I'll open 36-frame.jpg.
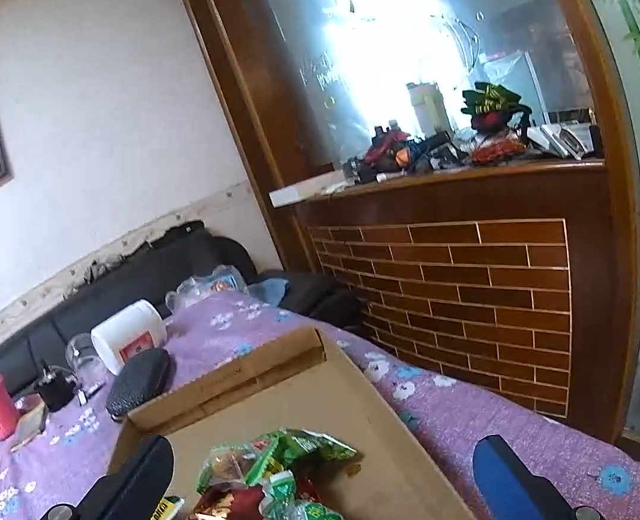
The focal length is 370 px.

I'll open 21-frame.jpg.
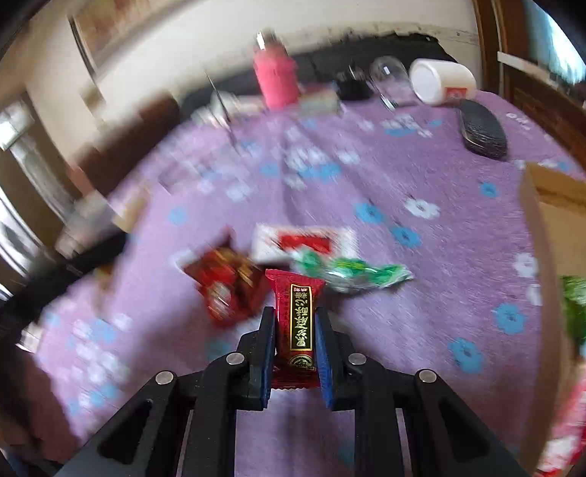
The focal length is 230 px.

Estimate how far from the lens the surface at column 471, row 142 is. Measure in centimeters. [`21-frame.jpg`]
Approx. 19 cm
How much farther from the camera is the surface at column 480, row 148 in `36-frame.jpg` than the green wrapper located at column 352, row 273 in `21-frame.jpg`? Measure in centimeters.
60 cm
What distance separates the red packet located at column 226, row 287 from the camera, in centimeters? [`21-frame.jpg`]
Approx. 14 cm
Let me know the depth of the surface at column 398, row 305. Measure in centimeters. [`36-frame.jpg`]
Approx. 110 cm
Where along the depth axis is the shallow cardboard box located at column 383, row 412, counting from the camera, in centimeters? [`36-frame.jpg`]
Approx. 21 cm
